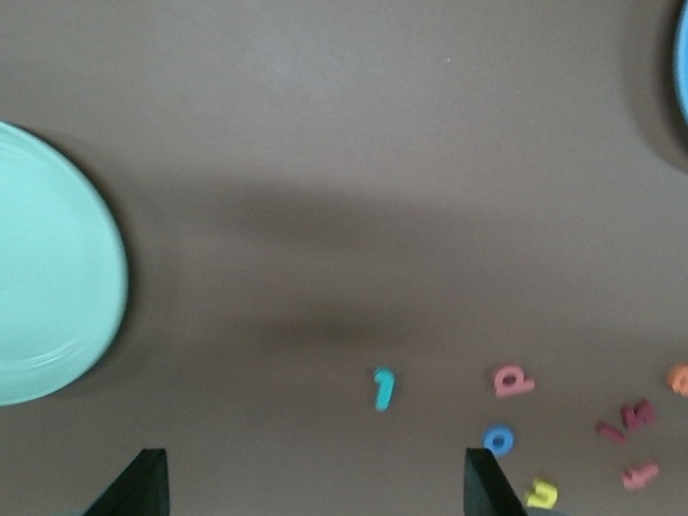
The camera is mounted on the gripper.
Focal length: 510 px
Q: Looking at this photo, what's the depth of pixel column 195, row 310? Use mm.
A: 371
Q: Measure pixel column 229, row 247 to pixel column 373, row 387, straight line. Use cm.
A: 15.6
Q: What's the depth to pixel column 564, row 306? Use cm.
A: 39.3
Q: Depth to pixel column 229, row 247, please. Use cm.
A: 36.1
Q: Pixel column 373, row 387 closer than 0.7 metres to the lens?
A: Yes.
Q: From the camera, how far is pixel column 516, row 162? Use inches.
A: 14.2
